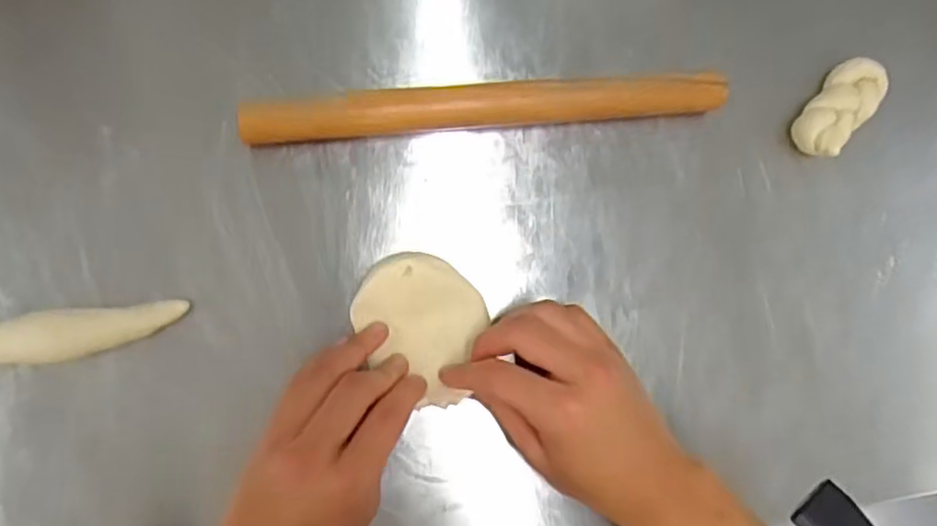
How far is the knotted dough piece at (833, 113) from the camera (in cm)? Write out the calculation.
Edges: (875, 60), (806, 154)
Real size ≈ 7.7 cm
Size in the image = √((875 - 806)² + (154 - 60)²) = 117 px
Focal length ≈ 690 px
Distance from the camera = focal length · real size / size in the image = 690 · 7.7 / 117 = 45.4 cm
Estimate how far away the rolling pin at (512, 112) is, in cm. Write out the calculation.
Edges: (238, 124), (729, 88)
Real size ≈ 30.6 cm
Size in the image = √((729 - 238)² + (124 - 88)²) = 492 px
Distance from the camera = focal length · real size / size in the image = 690 · 30.6 / 492 = 42.9 cm
